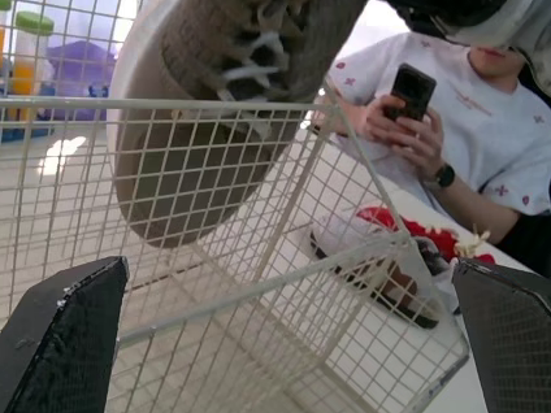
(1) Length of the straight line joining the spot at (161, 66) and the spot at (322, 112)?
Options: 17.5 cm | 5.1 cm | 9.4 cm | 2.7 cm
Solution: 9.4 cm
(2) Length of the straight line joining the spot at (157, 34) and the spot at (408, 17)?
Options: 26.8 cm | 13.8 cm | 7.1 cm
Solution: 13.8 cm
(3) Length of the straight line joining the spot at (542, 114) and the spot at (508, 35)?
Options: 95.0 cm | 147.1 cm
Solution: 95.0 cm
